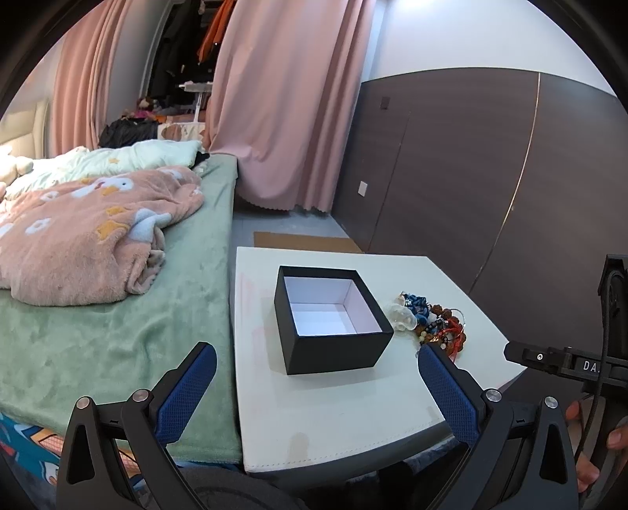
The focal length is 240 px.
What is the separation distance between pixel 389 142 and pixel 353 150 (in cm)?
45.5

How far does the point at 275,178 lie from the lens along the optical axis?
5.109 ft

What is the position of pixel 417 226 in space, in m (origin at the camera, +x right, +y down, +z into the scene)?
(0.470, -0.216, 1.043)

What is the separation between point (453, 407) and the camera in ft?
0.223

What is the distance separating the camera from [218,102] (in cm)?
116.6

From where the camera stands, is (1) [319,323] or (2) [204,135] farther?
(2) [204,135]

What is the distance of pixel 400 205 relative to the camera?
1.155m

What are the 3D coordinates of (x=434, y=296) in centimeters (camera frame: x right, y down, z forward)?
(21.9, 4.5, 41.0)

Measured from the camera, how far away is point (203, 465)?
0.437ft

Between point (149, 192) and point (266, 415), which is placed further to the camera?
point (149, 192)

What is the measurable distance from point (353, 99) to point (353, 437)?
187.6cm

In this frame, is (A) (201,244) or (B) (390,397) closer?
(B) (390,397)

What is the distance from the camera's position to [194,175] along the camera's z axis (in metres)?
0.656

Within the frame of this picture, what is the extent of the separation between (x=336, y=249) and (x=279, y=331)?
1.243m

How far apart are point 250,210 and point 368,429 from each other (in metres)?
1.783

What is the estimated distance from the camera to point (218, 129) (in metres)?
1.260

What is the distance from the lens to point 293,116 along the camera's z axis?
136.9 cm

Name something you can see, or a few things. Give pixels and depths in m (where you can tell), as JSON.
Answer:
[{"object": "dark panelled wall", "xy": [491, 177], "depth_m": 0.640}, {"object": "bed", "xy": [118, 334], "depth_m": 0.203}, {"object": "pink blanket", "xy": [79, 243]}]
